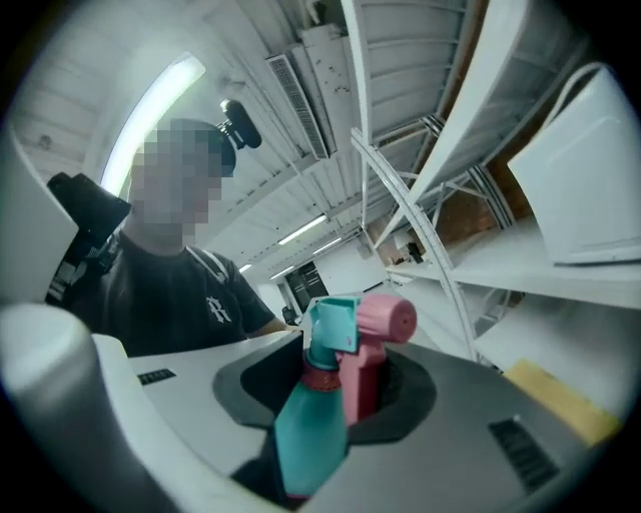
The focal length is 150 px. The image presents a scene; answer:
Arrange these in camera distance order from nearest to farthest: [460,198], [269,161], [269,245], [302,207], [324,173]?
1. [460,198]
2. [269,161]
3. [324,173]
4. [302,207]
5. [269,245]

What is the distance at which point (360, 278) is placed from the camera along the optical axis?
213.01 inches

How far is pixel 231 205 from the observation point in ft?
6.872

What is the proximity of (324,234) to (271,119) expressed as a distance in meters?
3.936

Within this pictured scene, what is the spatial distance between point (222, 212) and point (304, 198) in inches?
60.17

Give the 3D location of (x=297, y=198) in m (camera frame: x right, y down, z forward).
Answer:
(-0.502, -1.120, 2.774)

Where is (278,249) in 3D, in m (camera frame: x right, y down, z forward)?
(-1.385, -0.217, 4.519)

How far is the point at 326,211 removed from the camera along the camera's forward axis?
387.5 centimetres

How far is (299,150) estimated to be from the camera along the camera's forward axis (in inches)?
69.83

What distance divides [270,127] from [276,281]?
4598 millimetres

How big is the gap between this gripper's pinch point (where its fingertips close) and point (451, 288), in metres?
0.888

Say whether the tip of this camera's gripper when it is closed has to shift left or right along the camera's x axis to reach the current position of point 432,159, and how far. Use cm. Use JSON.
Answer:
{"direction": "right", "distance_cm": 35.7}

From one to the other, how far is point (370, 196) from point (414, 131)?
2.581ft

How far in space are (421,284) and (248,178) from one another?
2.926 m

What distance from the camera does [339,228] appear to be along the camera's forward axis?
5.005 meters

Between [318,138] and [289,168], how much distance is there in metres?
0.716

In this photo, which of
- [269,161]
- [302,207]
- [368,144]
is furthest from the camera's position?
[302,207]

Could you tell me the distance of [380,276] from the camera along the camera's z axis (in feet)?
17.472

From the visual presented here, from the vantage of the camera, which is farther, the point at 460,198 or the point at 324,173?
the point at 324,173

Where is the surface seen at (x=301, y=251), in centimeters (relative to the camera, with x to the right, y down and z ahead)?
(-75.3, -17.2, 509.5)

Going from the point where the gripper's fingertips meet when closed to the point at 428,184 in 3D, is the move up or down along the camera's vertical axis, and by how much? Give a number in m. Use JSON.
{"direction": "up", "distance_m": 0.333}

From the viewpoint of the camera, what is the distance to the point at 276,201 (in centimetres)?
253.2

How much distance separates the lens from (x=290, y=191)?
8.118 ft

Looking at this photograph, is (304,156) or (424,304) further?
(304,156)

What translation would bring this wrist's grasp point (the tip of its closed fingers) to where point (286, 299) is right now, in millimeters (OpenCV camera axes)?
(-1280, 1405, 4943)

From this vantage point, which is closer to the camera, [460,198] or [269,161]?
[460,198]

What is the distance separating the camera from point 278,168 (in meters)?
1.901
